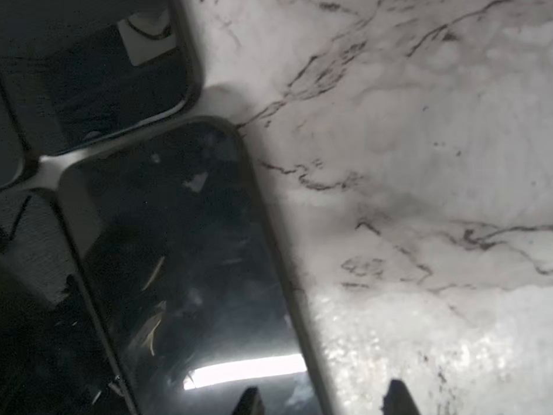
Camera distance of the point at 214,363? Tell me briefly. Looks like 14.6 centimeters.
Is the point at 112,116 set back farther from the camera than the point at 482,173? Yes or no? yes
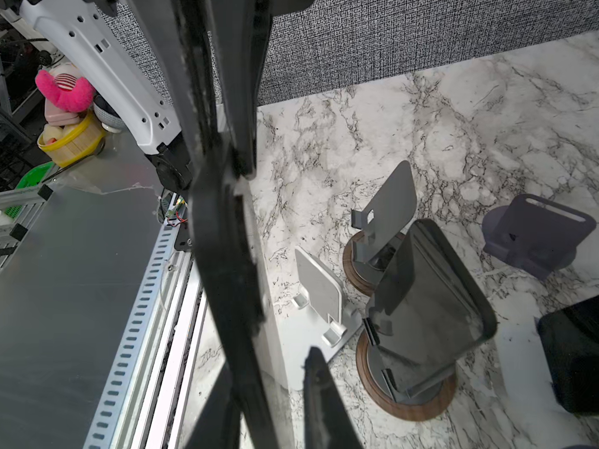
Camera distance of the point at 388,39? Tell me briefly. Looks like 61.0 centimeters.
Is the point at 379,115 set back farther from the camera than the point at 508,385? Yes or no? yes
